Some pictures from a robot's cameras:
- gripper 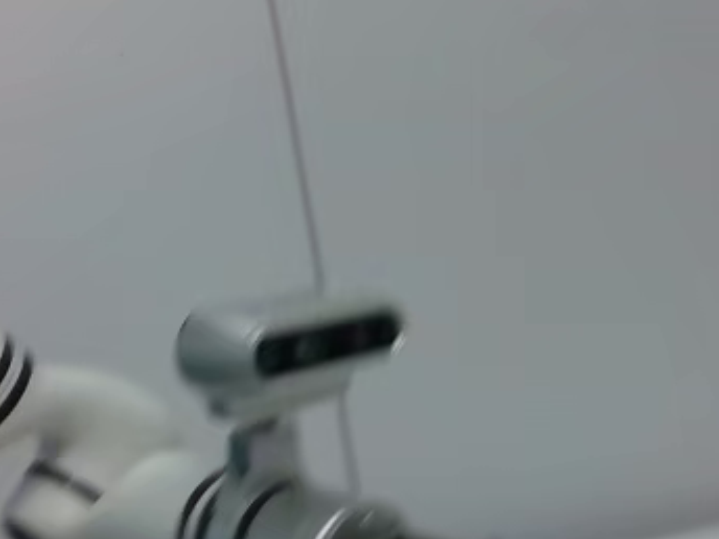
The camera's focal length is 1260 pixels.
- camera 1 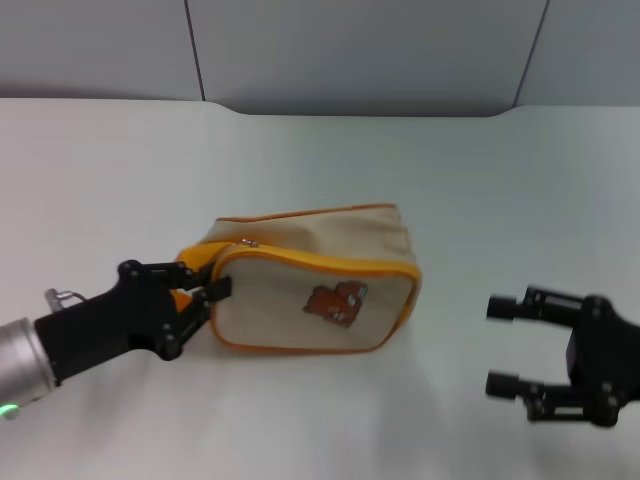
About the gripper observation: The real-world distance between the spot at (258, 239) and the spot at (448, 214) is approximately 137 mm.
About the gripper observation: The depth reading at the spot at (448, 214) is 904 mm.
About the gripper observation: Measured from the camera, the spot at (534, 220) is 914 mm away.
